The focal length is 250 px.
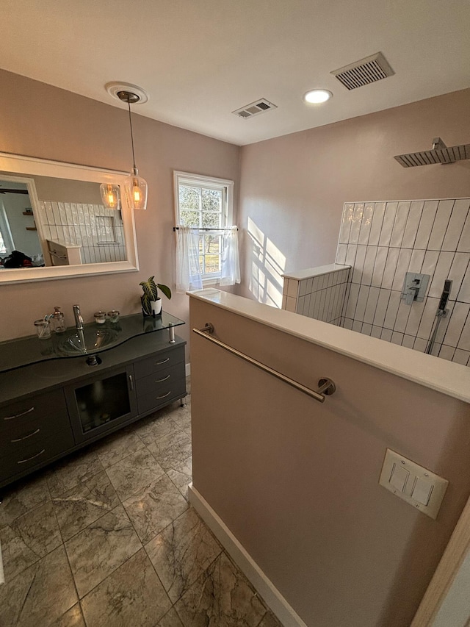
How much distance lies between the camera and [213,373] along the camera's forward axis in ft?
3.69

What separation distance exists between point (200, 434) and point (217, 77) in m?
1.98

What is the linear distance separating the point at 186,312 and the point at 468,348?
237cm

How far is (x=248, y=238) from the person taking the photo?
9.32 feet

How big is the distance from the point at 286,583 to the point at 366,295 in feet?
6.05

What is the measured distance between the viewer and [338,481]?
0.76 metres

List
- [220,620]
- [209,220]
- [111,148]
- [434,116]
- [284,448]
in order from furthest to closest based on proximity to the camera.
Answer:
[209,220]
[111,148]
[434,116]
[220,620]
[284,448]

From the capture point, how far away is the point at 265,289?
9.11ft

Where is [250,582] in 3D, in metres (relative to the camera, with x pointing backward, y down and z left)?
(-1.21, 1.31, -0.08)

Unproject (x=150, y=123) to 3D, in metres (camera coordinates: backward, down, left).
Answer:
(-2.02, -1.54, 0.68)

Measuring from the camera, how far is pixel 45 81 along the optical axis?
1519mm

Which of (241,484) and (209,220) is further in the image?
(209,220)

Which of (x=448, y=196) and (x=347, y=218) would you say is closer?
(x=448, y=196)

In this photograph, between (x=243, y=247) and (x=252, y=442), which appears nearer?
(x=252, y=442)

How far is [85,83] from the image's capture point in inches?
59.8

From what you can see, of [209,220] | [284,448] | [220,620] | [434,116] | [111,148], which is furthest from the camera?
[209,220]

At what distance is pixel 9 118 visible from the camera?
1484mm

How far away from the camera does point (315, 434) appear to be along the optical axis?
79cm

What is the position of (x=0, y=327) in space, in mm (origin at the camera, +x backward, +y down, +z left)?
(-1681, 94, 1586)

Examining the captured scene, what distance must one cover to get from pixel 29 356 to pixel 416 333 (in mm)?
2656

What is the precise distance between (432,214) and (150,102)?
2073mm

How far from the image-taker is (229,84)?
146cm

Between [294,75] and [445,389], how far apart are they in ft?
5.56
